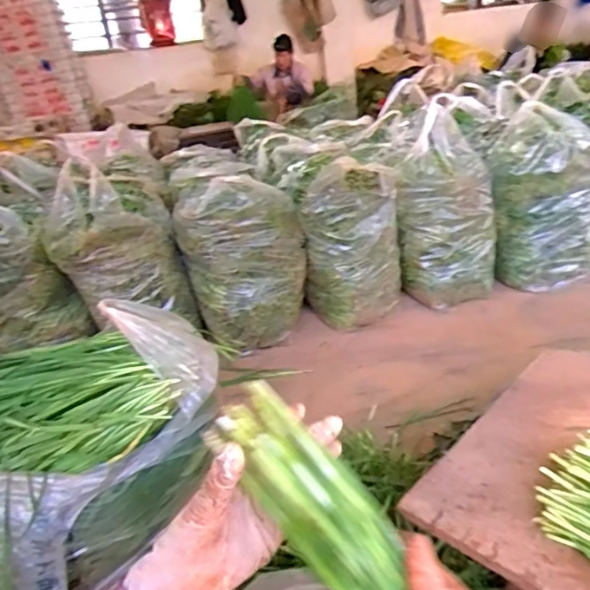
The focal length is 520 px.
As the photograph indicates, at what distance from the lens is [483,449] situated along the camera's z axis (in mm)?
637

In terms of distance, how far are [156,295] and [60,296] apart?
0.280 m

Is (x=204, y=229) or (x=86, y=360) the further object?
(x=204, y=229)

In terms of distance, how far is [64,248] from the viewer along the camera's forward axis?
1366 millimetres

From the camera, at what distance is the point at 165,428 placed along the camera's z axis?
0.636 meters

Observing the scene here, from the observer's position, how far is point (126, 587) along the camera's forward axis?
354mm

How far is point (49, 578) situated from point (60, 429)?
174 mm

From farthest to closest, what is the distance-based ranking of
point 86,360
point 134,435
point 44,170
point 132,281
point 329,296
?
1. point 44,170
2. point 329,296
3. point 132,281
4. point 86,360
5. point 134,435

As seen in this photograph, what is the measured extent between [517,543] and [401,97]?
2251mm

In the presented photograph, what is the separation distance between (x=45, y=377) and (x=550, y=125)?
1.545 metres

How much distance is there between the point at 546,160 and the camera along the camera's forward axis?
155.2 cm

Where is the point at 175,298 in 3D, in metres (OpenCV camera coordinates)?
(-0.352, 0.009, 1.537)

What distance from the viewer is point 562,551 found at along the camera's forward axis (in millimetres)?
505

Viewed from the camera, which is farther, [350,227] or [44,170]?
[44,170]

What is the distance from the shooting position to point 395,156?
1689mm

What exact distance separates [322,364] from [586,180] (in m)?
0.981

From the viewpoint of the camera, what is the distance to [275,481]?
35.9cm

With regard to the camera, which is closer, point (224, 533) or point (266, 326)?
point (224, 533)

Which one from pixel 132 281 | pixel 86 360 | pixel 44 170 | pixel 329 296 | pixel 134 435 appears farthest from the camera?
pixel 44 170

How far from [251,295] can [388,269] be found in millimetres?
425

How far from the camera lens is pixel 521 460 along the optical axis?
2.041 ft

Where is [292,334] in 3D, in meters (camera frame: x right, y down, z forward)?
(-0.007, 0.123, 1.625)

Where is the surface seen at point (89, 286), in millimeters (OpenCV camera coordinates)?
(-551, -22, 1401)
